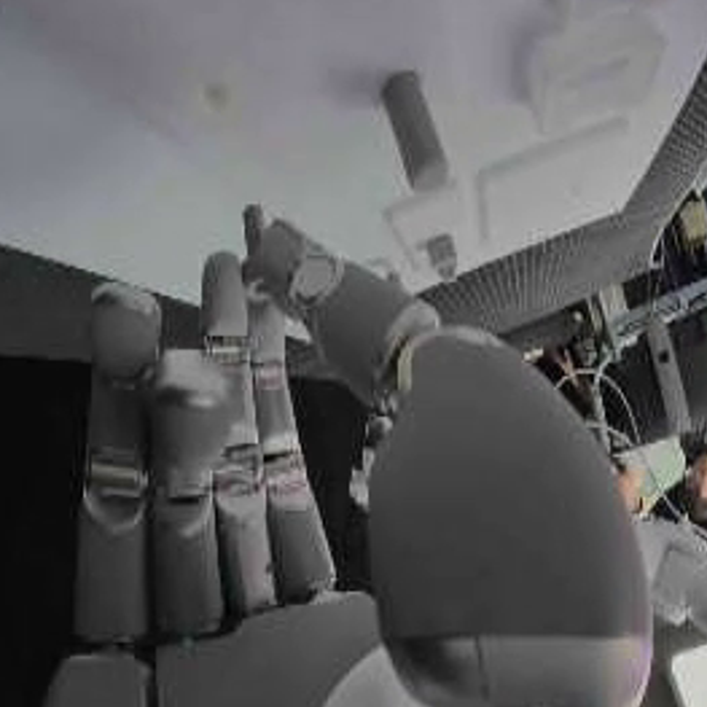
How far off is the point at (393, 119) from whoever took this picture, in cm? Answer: Around 13.0 cm.
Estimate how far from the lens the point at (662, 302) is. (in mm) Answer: Around 934 mm.
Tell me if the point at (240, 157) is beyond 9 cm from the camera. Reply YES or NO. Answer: YES.
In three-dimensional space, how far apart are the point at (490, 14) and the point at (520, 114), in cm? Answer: Around 6.6 cm.
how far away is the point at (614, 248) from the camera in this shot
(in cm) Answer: Around 42.2 cm.
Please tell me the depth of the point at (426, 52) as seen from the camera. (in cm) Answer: Around 12.7 cm.
